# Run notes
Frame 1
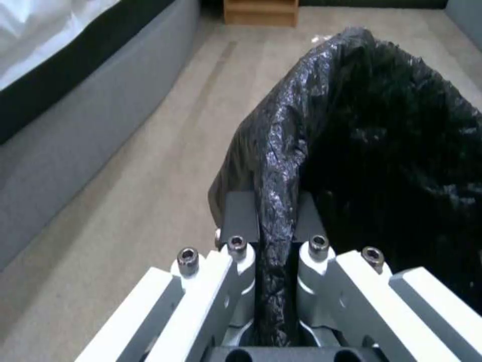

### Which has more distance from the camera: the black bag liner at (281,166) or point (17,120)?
point (17,120)

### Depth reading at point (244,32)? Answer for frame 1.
approximately 51.4 in

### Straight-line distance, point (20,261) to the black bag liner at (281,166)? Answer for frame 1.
approximately 24.8 in

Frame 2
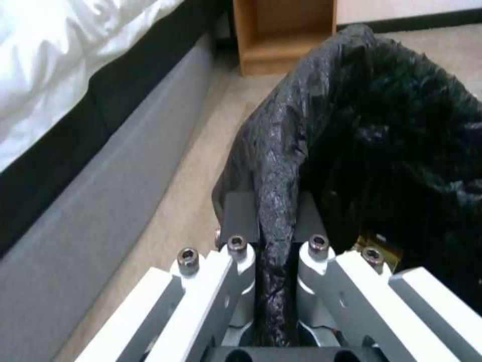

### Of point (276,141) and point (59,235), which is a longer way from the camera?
point (59,235)

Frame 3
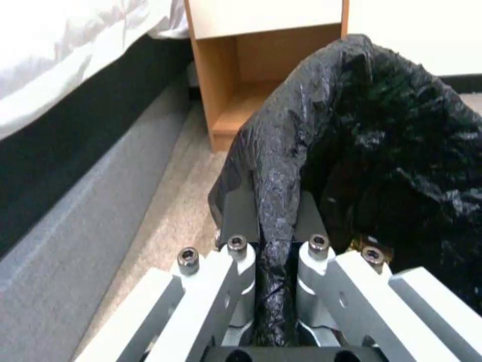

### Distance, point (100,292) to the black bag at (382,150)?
approximately 21.5 in

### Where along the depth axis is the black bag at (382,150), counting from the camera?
approximately 7.4 in

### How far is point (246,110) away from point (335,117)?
approximately 26.8 in

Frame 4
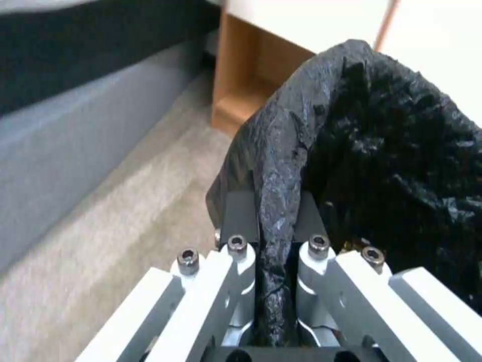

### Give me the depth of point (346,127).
approximately 6.9 in

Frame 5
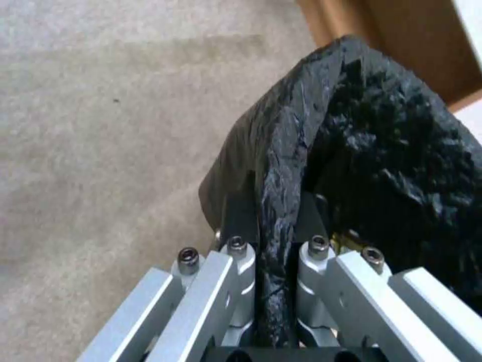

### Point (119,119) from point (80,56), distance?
approximately 3.2 in

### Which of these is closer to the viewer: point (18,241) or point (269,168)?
point (269,168)

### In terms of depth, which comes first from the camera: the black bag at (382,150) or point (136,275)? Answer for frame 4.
the black bag at (382,150)

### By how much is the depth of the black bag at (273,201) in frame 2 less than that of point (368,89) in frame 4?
2.0 in

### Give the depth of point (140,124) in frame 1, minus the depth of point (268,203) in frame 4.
26.7 in

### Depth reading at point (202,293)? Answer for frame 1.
approximately 3.0 in

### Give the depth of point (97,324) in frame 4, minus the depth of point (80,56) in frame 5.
2.6 in

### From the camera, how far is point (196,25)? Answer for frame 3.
approximately 25.0 in

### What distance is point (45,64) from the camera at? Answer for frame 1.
approximately 17.8 in

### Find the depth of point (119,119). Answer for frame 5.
approximately 13.5 in

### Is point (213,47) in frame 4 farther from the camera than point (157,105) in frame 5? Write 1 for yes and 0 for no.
1

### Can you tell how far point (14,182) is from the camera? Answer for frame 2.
approximately 13.9 in

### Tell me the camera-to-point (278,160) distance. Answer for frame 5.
approximately 4.8 in

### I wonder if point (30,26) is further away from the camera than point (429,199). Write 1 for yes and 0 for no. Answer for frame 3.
1

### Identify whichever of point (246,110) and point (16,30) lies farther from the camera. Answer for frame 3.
point (246,110)

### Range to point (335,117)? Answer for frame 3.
approximately 6.4 in

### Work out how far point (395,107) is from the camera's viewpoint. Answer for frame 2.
approximately 6.6 in

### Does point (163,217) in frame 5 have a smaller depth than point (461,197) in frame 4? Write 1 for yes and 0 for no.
0

